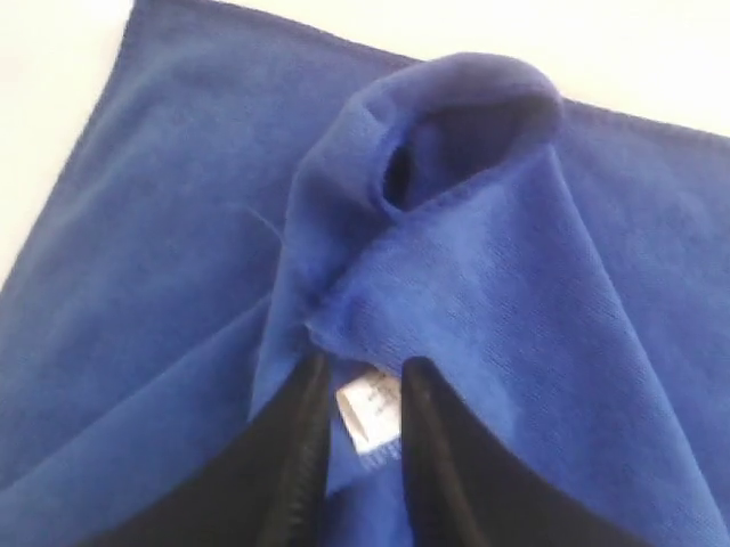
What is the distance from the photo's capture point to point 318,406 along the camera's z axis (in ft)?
0.336

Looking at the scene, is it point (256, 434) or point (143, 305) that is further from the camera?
point (143, 305)

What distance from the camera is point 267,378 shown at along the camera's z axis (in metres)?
0.144

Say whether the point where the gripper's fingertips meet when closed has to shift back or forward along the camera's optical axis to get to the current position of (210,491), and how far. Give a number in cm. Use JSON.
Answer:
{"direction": "back", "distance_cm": 5.2}

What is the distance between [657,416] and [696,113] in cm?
11.1

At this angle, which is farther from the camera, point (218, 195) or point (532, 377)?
point (218, 195)

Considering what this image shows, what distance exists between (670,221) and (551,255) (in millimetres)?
51

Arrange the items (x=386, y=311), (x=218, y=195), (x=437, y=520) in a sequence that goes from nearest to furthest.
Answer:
(x=437, y=520)
(x=386, y=311)
(x=218, y=195)

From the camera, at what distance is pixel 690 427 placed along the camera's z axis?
15.7cm

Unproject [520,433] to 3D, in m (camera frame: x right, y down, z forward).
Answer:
(0.042, 0.050, 0.152)

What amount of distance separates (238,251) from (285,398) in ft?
0.362

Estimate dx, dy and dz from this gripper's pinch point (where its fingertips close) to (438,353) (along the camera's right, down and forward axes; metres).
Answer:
(0.020, -0.005, 0.024)

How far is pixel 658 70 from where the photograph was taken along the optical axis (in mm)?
205

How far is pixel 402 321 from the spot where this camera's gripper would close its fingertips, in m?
0.026

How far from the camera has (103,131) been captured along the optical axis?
0.220 metres

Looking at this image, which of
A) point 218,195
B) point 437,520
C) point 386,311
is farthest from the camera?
point 218,195

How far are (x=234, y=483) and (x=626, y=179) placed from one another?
16.9cm

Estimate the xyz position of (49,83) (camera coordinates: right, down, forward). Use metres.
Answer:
(-0.127, -0.067, 0.230)

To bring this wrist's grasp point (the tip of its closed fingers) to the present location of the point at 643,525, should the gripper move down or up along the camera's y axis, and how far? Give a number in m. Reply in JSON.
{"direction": "down", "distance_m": 0.037}

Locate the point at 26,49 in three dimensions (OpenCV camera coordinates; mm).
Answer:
(-140, -83, 235)

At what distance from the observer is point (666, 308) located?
0.171m

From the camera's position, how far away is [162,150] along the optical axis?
0.703 ft

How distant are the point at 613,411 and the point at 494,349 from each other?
0.113 feet

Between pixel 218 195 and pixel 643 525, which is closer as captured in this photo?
pixel 643 525

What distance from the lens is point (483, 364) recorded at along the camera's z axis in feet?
0.500

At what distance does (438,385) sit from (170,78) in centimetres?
17.6

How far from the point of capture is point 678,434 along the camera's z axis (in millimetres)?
149
